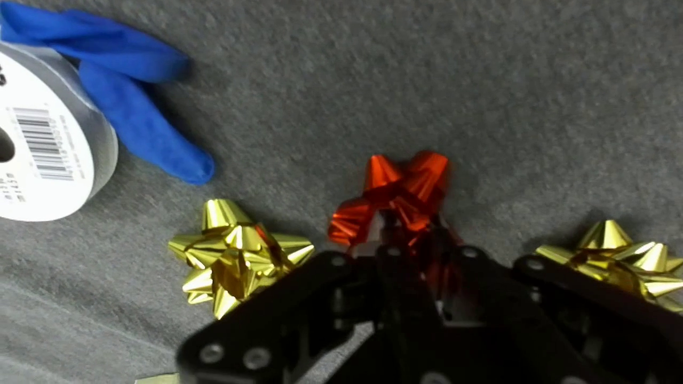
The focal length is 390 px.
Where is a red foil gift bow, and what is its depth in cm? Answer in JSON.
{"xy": [405, 194], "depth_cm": 15.5}
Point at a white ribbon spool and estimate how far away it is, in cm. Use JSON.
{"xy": [50, 134], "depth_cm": 15.2}
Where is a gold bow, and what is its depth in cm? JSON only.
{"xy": [240, 253], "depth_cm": 17.9}
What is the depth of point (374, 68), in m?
0.149
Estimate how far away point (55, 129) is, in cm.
15.1
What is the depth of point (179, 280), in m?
0.221
